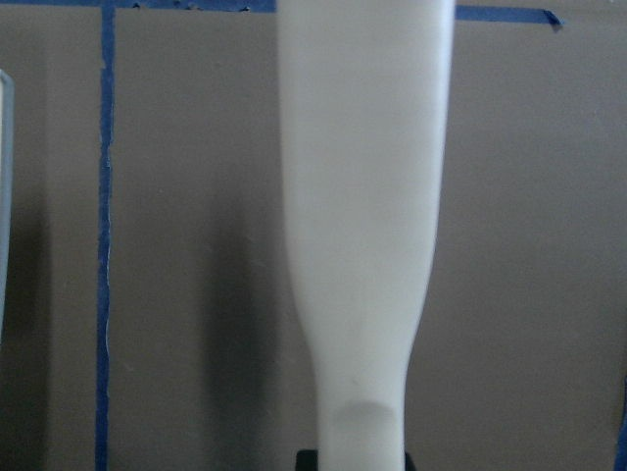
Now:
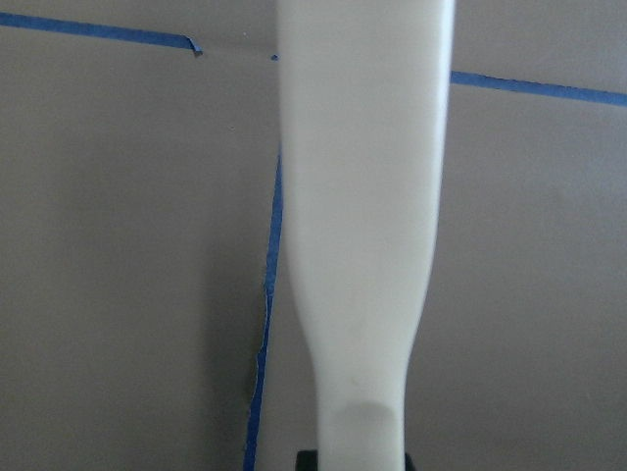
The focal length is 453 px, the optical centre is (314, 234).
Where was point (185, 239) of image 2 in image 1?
[543, 245]
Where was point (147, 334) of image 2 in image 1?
[498, 358]
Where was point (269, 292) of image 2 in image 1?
out of view
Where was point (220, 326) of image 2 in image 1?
[583, 345]
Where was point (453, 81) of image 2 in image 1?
out of view
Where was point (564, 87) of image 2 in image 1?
out of view
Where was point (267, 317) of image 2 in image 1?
out of view
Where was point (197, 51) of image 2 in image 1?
[557, 26]
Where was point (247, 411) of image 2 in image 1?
[614, 445]
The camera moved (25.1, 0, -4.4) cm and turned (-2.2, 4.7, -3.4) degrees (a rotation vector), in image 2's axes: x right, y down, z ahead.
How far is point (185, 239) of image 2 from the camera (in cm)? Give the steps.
Match in image 1: (543, 245)
Lens distortion: small
Without the rotation = (543, 245) rotated by (2.2, -4.7, 3.4) degrees = (497, 240)
Disparity in x = 497 - 185 = 312 px
Pixels from centre = 497 - 314 = 183 px
Depth = (focal length * move right - pixels from centre * move ahead) / disparity = (453 * 25.1 - 183 * (-4.4)) / 312 = (11370.3 - (-805.2)) / 312 = 12175.5 / 312 = 39.0 cm
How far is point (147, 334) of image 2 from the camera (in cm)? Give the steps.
Match in image 1: (498, 358)
Lens distortion: small
Without the rotation = (498, 358) rotated by (2.2, -4.7, 3.4) degrees = (448, 345)
Disparity in x = 448 - 147 = 301 px
Pixels from centre = 448 - 314 = 134 px
Depth = (focal length * move right - pixels from centre * move ahead) / disparity = (453 * 25.1 - 134 * (-4.4)) / 301 = (11370.3 - (-589.6)) / 301 = 11959.9 / 301 = 39.7 cm
